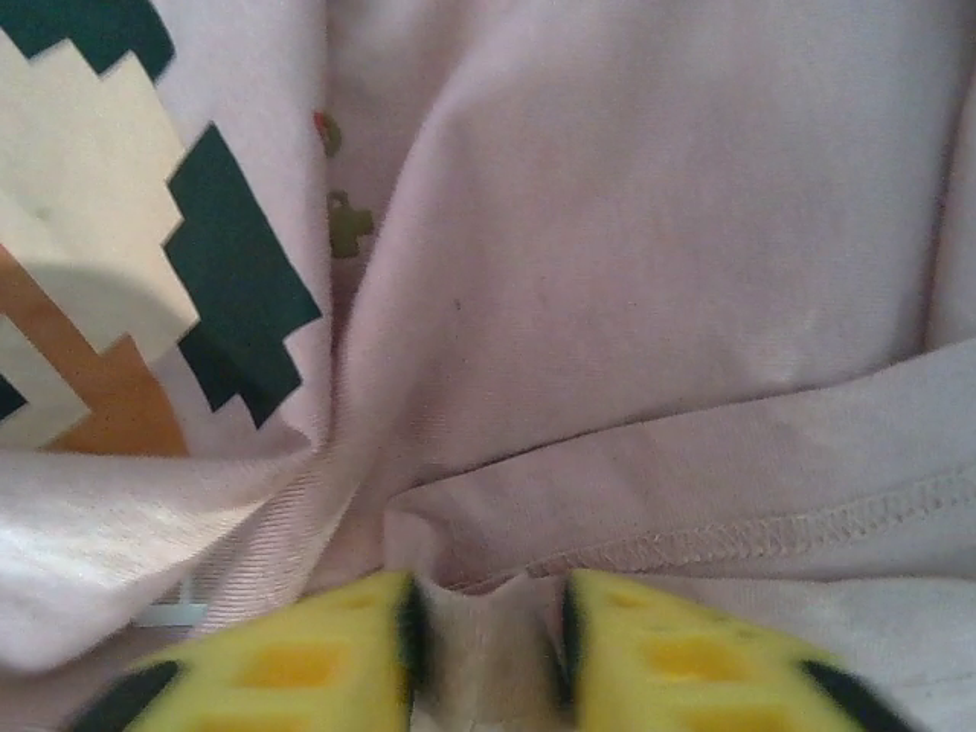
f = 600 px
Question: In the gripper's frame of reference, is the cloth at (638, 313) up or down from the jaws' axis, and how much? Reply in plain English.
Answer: The gripper's vertical error to the cloth at (638, 313), expressed in its own frame, is 1.5 inches up.

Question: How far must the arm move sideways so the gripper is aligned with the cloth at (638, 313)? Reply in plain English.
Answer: I need to move sideways to line up with the cloth at (638, 313), and the move is 0.9 inches right.

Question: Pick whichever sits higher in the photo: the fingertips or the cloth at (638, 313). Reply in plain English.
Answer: In the photo, the cloth at (638, 313) appears higher than the fingertips.

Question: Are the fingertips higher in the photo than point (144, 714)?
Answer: Yes.

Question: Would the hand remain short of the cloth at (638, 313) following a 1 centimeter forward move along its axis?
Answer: yes

